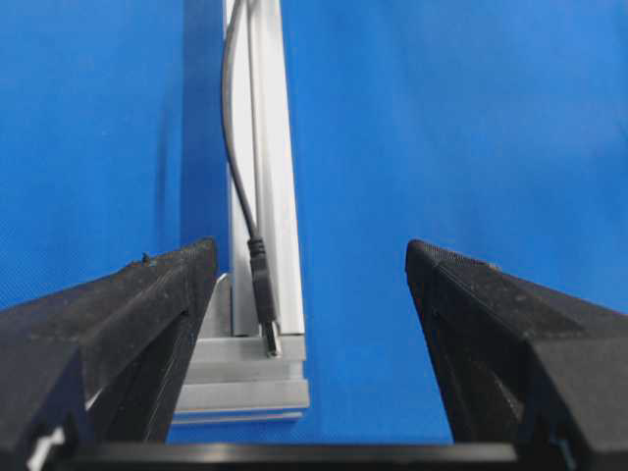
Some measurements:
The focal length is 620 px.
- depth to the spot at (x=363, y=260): 31.6 cm
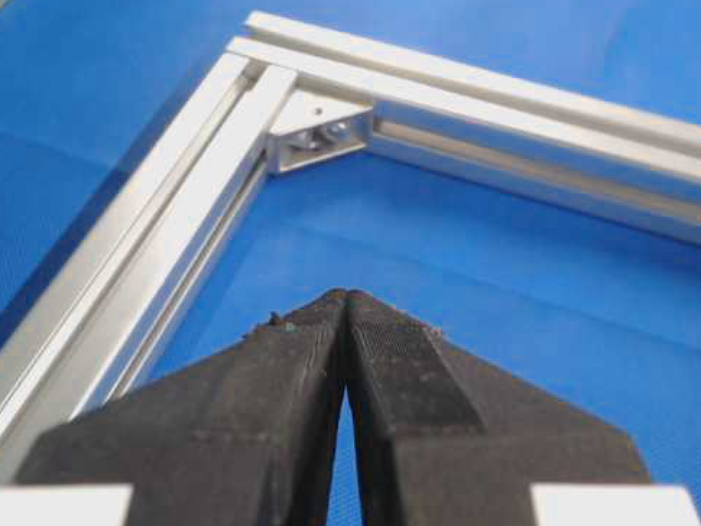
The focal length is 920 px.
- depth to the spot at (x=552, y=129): 31.8 cm
